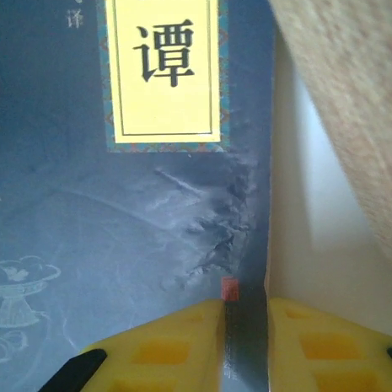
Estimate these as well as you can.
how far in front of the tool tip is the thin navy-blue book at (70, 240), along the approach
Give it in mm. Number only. 10
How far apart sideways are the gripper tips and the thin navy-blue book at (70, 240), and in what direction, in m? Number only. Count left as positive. 0.050
